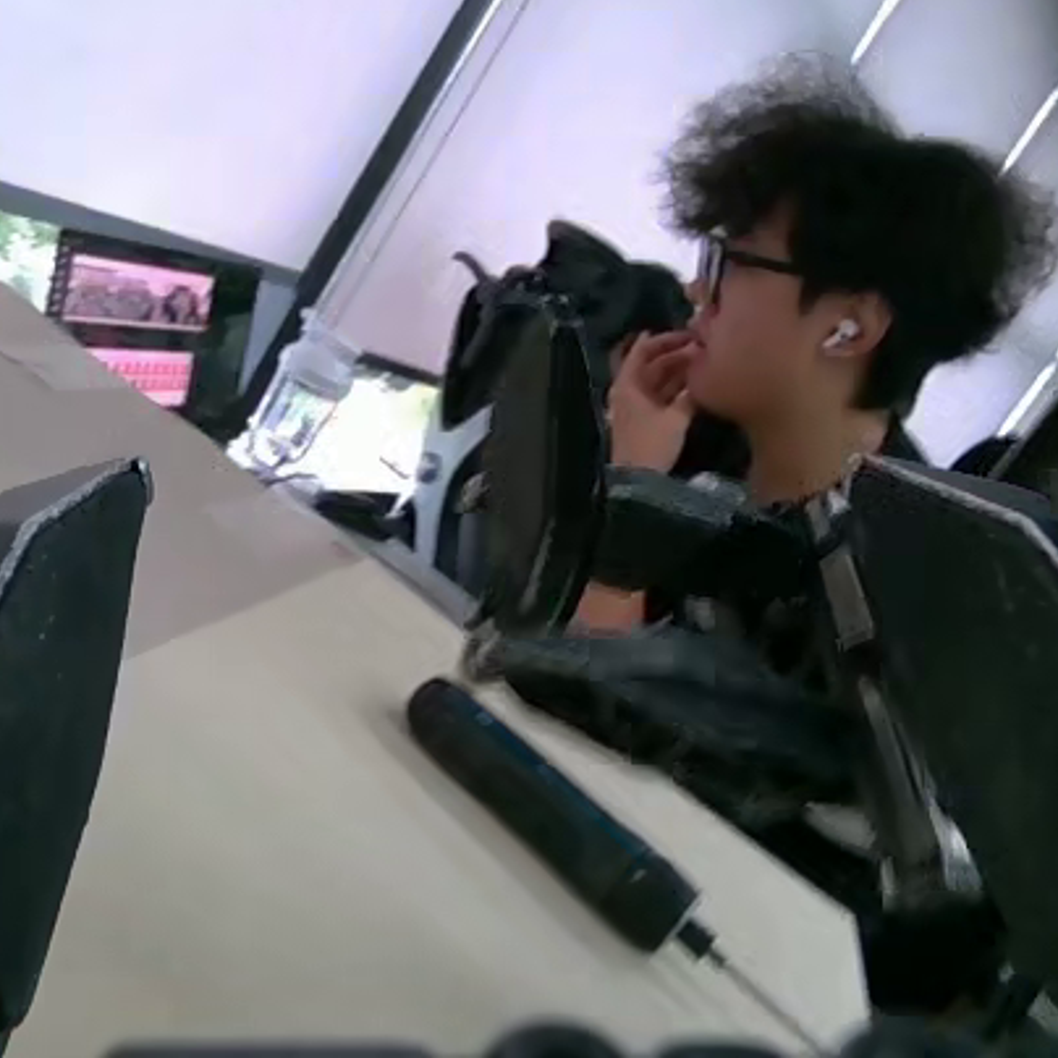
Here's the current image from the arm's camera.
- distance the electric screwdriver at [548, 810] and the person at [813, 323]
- 461 mm
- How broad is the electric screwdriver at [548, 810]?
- 38 mm
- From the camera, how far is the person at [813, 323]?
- 795 mm
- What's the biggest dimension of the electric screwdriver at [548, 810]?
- 173 mm
